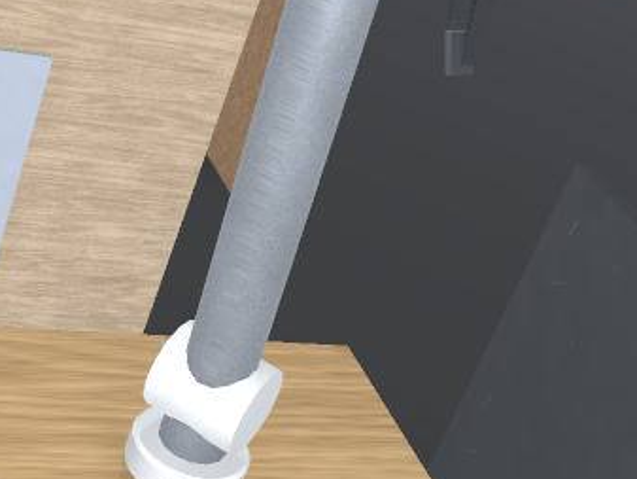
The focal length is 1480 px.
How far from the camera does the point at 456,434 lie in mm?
1816

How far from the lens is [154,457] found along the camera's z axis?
1323mm

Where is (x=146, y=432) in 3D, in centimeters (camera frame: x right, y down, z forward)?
(-15.7, 17.6, 135.0)

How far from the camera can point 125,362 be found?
149.3 centimetres

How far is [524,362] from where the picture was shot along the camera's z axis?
1711mm

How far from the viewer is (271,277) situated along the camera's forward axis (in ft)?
4.003

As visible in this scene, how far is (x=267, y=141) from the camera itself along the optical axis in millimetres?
1140

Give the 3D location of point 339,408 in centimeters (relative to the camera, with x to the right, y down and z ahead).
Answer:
(2.2, 17.7, 155.7)

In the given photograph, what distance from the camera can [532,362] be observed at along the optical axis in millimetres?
1699

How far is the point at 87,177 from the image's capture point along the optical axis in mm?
2664

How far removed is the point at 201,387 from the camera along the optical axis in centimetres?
129.4
